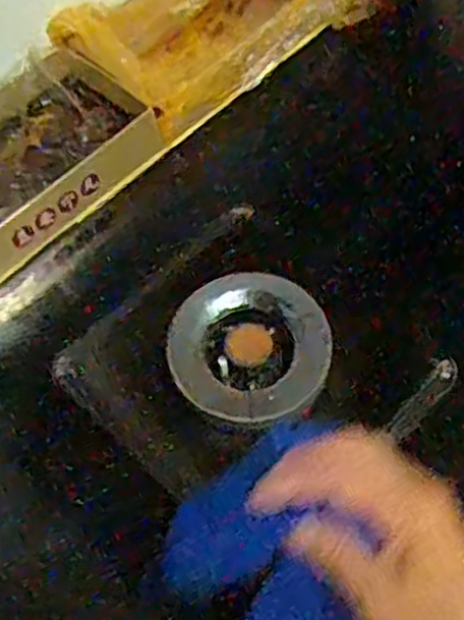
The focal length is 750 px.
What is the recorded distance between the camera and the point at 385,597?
326mm

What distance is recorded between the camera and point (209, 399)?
46.6cm

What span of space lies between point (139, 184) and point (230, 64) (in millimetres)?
119

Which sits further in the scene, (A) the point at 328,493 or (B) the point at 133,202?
(B) the point at 133,202

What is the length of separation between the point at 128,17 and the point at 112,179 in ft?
0.553

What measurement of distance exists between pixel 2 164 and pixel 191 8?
21.1 cm

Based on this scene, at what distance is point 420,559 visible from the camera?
0.324 metres

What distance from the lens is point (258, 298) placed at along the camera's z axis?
49.2 centimetres

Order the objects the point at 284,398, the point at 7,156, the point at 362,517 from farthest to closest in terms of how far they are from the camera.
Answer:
1. the point at 7,156
2. the point at 284,398
3. the point at 362,517

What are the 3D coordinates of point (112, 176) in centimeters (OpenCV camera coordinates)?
(-8.9, -9.9, 57.5)

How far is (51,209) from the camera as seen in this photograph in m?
0.558

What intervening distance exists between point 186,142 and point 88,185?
0.087m

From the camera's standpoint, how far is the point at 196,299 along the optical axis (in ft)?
1.610

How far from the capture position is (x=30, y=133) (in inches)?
24.06

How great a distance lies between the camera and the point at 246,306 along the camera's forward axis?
0.492 meters

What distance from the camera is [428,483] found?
34.3 cm

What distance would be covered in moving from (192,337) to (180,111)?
0.194m

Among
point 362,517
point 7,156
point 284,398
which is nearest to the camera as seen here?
point 362,517

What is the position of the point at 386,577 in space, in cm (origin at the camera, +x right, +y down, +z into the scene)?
(6.9, 12.0, 32.7)

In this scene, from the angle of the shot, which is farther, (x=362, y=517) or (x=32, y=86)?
(x=32, y=86)

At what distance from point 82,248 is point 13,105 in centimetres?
12.4

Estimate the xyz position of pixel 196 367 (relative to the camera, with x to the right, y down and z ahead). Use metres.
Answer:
(-0.022, 0.036, 0.476)

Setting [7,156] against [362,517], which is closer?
[362,517]
